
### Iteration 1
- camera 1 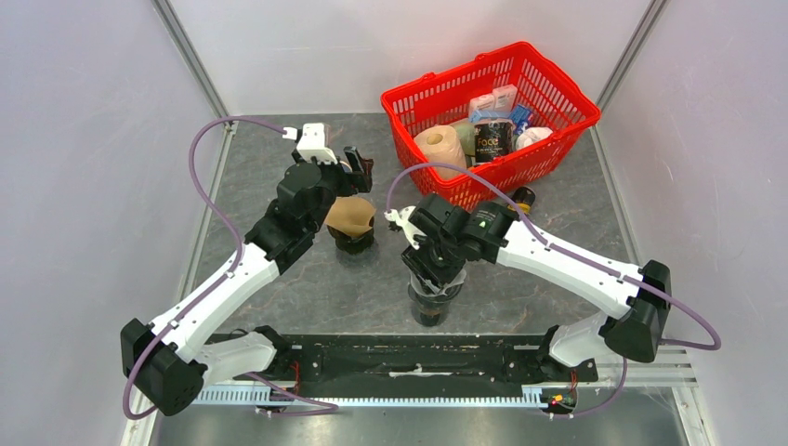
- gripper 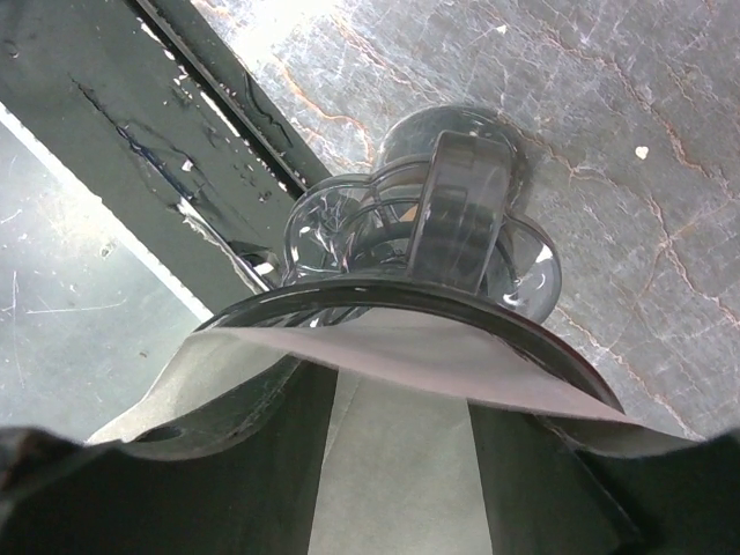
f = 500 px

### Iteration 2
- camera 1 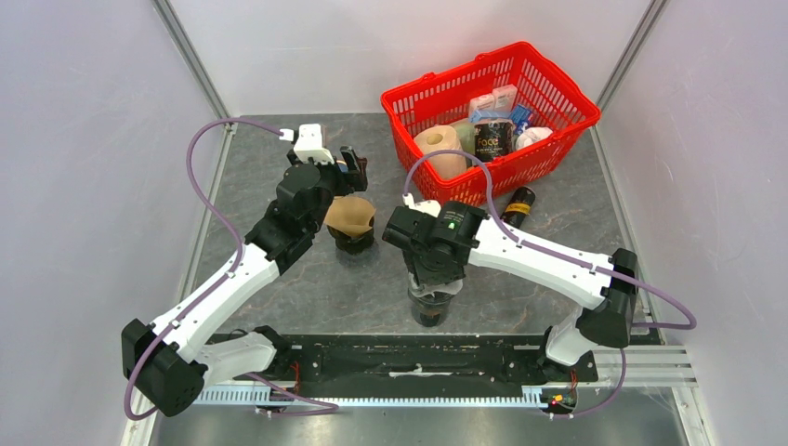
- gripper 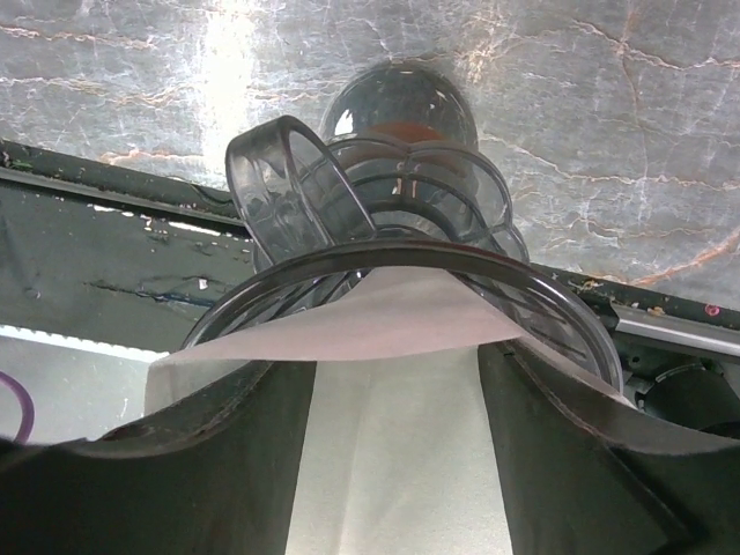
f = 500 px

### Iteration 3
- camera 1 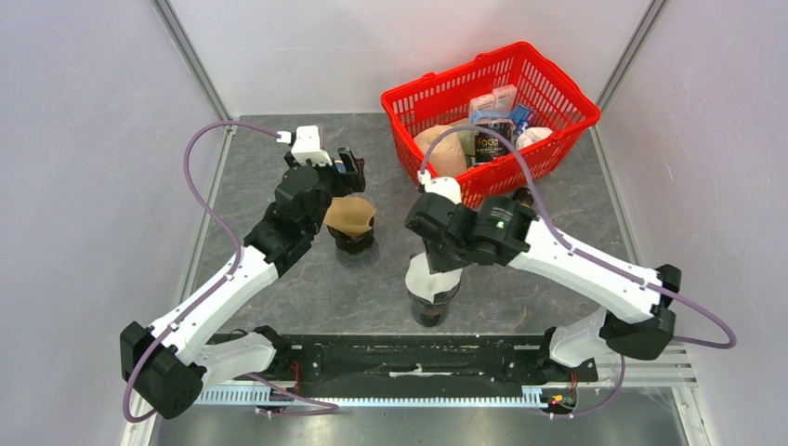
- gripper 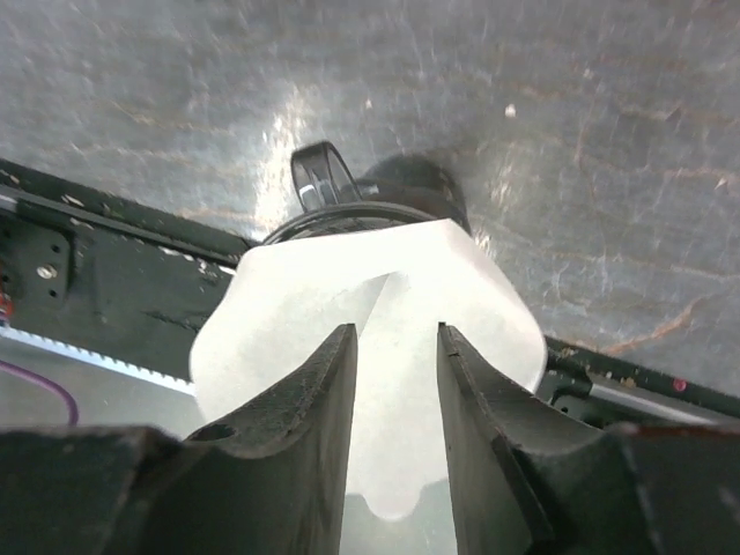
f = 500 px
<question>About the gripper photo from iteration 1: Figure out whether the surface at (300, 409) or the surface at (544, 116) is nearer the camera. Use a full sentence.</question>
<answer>For the surface at (544, 116) versus the surface at (300, 409), closer to the camera is the surface at (300, 409).</answer>
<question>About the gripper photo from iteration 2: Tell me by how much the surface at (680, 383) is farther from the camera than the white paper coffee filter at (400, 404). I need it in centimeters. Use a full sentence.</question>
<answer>Along the optical axis, the surface at (680, 383) is offset behind the white paper coffee filter at (400, 404) by 20.8 cm.</answer>
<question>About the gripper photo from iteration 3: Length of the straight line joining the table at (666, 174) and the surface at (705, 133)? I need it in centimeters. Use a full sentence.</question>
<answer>distance from the table at (666, 174) to the surface at (705, 133) is roughly 3.5 cm</answer>
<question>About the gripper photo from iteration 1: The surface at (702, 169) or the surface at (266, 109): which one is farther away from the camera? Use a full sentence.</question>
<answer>Looking at the surface at (702, 169) and the surface at (266, 109), the one further back is the surface at (266, 109).</answer>
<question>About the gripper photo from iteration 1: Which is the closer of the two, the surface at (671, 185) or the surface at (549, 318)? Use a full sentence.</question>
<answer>Between the surface at (671, 185) and the surface at (549, 318), the one more in the foreground is the surface at (671, 185).</answer>
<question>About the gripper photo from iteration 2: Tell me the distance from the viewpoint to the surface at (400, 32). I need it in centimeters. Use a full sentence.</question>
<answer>The surface at (400, 32) lies at roughly 25.8 cm from the camera.</answer>
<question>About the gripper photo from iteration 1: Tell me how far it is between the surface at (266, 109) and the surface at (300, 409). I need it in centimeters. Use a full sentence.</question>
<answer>The surface at (266, 109) and the surface at (300, 409) are 23.3 cm apart.</answer>
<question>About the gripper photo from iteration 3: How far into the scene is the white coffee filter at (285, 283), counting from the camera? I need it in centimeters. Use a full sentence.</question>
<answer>The distance between the lens and the white coffee filter at (285, 283) is 15.0 cm.</answer>
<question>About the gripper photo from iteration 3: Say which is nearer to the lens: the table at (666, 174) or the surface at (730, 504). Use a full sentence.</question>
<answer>Between the table at (666, 174) and the surface at (730, 504), the one that comes first in depth is the surface at (730, 504).</answer>
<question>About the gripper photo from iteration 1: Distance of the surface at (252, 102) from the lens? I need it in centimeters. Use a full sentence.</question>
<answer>Judging by eye, the surface at (252, 102) is 29.6 cm from the camera.</answer>
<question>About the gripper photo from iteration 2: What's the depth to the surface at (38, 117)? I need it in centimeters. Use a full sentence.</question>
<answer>The camera sees the surface at (38, 117) at a depth of 29.5 cm.</answer>
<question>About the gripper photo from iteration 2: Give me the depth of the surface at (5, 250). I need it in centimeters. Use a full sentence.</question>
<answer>The camera sees the surface at (5, 250) at a depth of 34.3 cm.</answer>
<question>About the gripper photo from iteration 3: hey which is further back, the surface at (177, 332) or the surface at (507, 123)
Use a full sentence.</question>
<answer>Of the surface at (177, 332) and the surface at (507, 123), the camera is farther from the surface at (177, 332).</answer>
